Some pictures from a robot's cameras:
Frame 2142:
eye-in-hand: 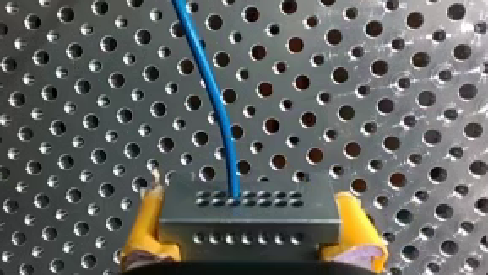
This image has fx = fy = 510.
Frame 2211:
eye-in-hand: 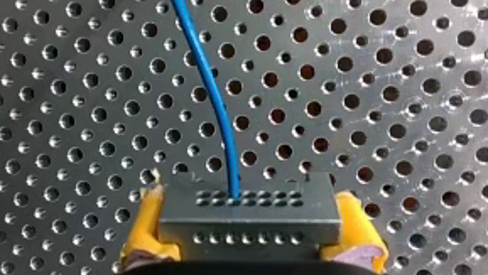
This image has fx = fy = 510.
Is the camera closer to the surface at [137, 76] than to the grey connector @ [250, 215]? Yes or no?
no

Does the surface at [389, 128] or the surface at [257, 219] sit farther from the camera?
the surface at [389, 128]

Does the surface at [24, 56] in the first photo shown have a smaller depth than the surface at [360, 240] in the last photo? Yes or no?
no

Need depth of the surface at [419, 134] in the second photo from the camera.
10.5 inches

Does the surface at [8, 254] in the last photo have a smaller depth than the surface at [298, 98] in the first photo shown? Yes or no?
no

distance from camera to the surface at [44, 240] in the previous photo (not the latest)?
11.9 inches

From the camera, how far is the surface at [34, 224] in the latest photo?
12.1 inches

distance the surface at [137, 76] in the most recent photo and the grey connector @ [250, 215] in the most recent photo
7.5 inches

